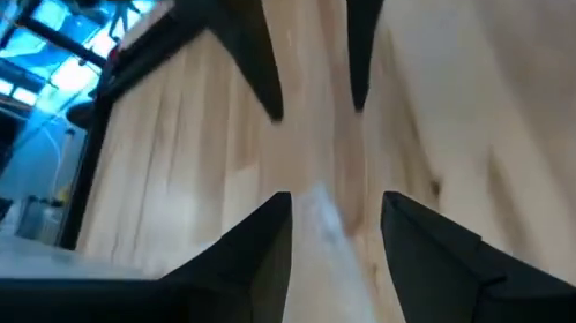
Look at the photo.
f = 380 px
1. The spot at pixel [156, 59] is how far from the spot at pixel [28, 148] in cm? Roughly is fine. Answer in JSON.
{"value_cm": 394}
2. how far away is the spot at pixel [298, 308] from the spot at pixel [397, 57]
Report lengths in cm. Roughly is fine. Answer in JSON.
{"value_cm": 17}
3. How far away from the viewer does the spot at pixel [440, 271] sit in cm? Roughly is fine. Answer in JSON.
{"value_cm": 7}
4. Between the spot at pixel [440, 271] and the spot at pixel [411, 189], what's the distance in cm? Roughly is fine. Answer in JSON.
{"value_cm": 14}
